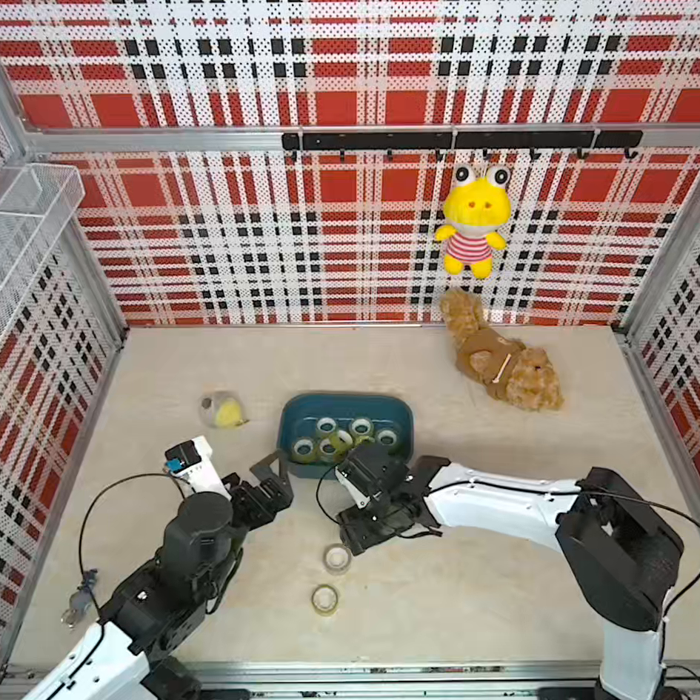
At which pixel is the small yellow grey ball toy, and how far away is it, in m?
(226, 410), 1.028 m
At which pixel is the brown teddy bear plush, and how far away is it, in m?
(513, 372), 1.043 m
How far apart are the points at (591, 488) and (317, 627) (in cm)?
50.9
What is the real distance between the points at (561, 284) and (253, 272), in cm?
68.4
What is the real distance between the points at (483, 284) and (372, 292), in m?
0.251
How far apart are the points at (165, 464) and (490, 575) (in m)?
0.550
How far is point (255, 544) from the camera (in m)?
0.923
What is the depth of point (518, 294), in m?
1.233
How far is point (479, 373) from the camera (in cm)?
101.4
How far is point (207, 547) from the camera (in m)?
0.564
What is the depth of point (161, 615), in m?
0.547
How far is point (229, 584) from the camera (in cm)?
66.3
